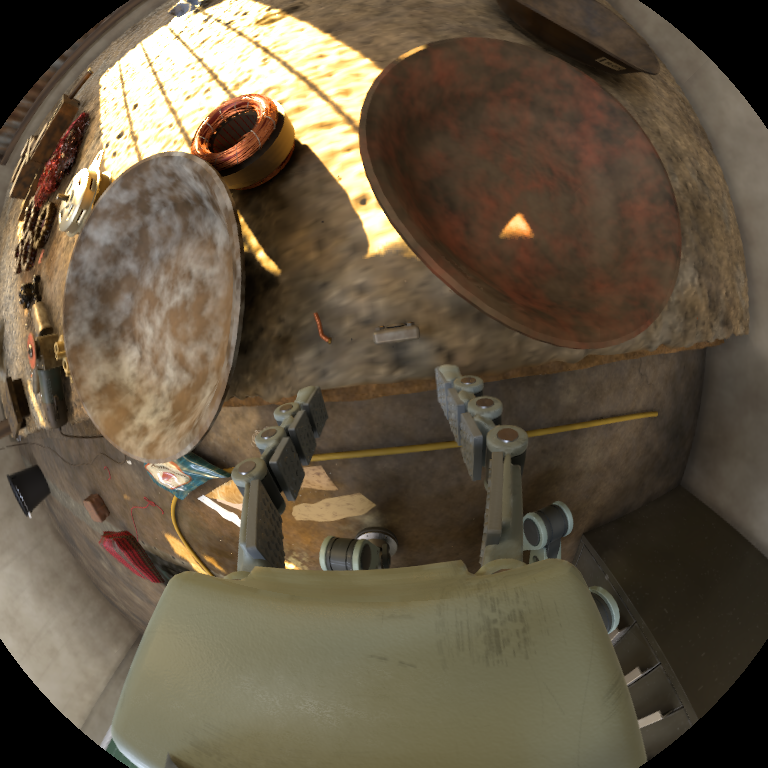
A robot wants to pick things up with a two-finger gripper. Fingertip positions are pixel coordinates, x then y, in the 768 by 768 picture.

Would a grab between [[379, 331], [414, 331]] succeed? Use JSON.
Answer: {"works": false, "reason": "too_narrow"}

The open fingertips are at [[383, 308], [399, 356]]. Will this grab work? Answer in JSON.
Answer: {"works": true}

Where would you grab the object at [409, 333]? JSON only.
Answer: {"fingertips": [[393, 313], [398, 350]]}

